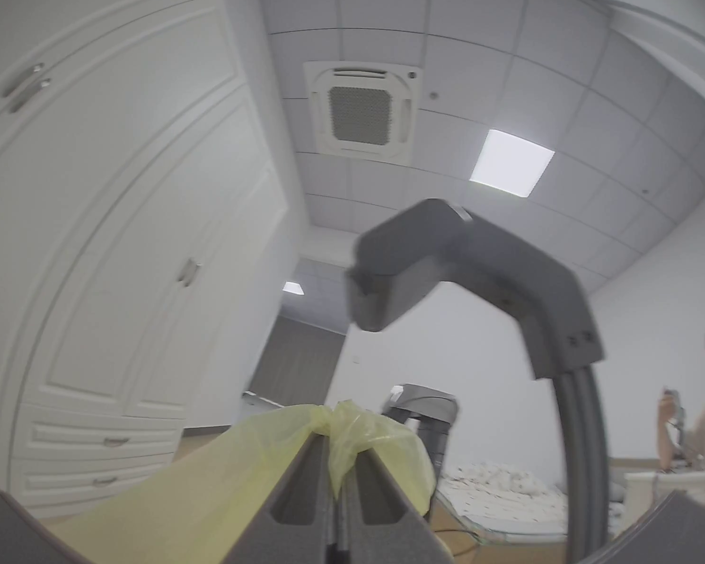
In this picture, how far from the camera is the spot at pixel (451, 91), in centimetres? 152 centimetres
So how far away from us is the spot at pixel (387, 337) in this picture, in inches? 105 inches
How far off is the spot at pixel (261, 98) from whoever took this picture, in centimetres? 167 centimetres
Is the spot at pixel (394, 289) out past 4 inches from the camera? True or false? true
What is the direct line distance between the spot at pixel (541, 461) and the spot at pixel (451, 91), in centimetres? 351 centimetres
